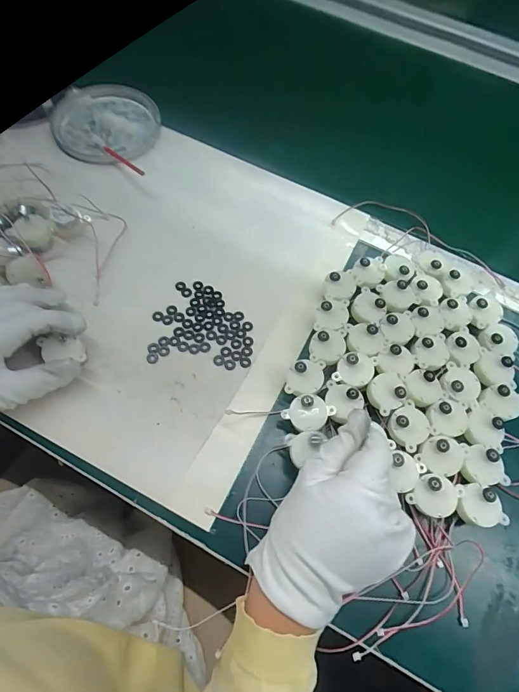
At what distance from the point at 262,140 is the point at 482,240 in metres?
0.670

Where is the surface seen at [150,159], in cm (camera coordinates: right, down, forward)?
(-12.6, -21.7, 44.1)

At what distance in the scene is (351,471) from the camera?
0.258 metres

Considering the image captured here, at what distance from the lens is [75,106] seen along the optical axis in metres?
0.468

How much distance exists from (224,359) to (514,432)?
0.273 m

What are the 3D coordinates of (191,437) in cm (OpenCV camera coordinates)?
(-5.8, 7.9, 32.7)

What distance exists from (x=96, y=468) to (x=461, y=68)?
694 mm

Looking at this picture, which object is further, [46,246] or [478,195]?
[478,195]

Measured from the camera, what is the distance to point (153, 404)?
0.333m

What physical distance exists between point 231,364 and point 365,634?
0.766 feet

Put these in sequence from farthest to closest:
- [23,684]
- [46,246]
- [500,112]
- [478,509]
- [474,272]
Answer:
[500,112]
[474,272]
[46,246]
[478,509]
[23,684]

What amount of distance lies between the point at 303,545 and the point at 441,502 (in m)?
0.124

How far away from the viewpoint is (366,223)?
0.454 m

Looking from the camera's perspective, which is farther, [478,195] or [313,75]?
[478,195]

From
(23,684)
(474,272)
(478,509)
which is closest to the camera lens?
(23,684)

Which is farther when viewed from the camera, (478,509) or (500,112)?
(500,112)

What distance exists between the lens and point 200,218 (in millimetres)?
427

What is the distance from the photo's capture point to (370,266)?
15.39 inches

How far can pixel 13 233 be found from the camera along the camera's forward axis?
1.197 feet

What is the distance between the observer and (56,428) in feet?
1.050

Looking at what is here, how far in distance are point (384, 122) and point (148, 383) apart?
1.646 feet

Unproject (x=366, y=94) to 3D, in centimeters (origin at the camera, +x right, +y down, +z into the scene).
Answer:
(13.0, -30.5, 46.0)

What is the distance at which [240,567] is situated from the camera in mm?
291
